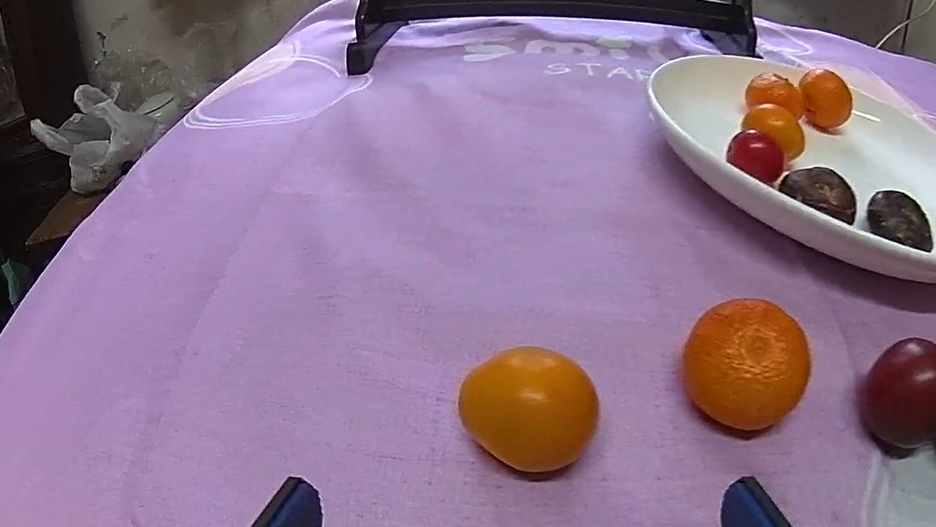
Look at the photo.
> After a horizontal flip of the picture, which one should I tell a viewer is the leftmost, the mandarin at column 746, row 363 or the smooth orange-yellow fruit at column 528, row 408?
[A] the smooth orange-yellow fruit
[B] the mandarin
[B]
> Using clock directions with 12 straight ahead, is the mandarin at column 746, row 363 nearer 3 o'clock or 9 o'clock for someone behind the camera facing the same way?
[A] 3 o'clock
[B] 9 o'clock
[A]
